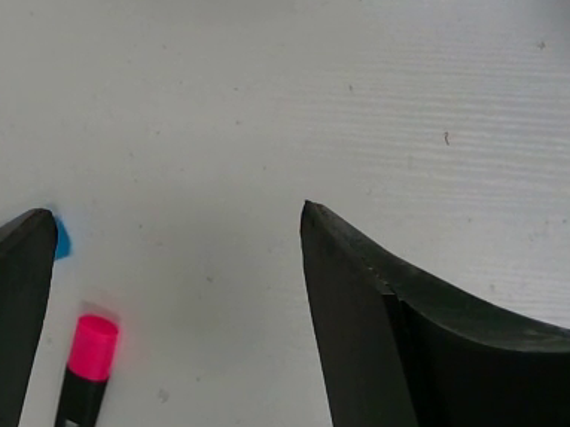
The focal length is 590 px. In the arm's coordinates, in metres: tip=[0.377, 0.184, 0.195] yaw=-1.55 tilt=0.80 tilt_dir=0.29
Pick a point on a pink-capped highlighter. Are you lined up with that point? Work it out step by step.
Pink-capped highlighter: at (97, 332)
Where the gripper would land, going straight down: (274, 145)
Offset right in the picture ≈ -0.102 m
Offset up in the picture ≈ -0.110 m
Picture right, in the arm's axes = (cos(yaw), sin(yaw)) = (cos(-1.55), sin(-1.55)) = (0.021, -1.000)
Picture up, in the arm's axes = (-sin(yaw), cos(yaw)) = (1.000, 0.021)
Move = offset right × picture right + offset up × picture up = -0.102 × (0.021, -1.000) + (-0.110) × (1.000, 0.021) = (-0.112, 0.100) m
New position = tip + move = (0.377, 0.184) + (-0.112, 0.100) = (0.265, 0.284) m
Length of the move = √((-0.112)² + 0.100²) = 0.150 m
Lined up (within 0.02 m)? 0.150 ≥ 0.02, so no
